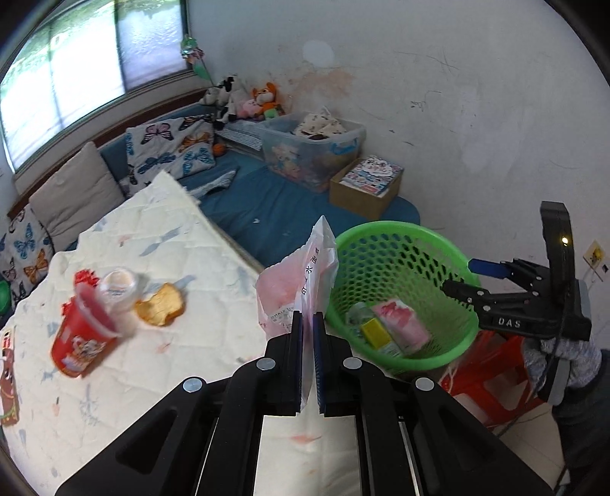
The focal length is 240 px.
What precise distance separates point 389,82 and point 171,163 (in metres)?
1.209

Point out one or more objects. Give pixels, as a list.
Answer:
- crumpled translucent pink-and-white plastic bag [301,279]

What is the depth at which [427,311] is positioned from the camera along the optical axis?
17.45 inches

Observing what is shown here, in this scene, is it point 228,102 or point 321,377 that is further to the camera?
point 228,102

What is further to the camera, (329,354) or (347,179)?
(347,179)

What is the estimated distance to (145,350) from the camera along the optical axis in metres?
0.223

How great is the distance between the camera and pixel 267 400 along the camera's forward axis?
0.065 metres

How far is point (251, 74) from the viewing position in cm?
112.9

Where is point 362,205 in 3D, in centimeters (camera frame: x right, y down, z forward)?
(20.8, -19.4, 81.0)

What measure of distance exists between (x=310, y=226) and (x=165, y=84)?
202.3 cm

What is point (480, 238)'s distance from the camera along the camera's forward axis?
0.741 m

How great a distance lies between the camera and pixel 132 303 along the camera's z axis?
0.257 metres

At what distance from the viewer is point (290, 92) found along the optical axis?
3.407 ft

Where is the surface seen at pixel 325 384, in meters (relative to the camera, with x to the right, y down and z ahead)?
(0.007, 0.042, 0.071)

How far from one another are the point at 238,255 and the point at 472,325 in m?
0.355

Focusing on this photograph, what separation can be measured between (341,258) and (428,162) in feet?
2.182

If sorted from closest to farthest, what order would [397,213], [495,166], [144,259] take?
[144,259], [495,166], [397,213]

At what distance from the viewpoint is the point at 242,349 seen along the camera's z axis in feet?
0.756
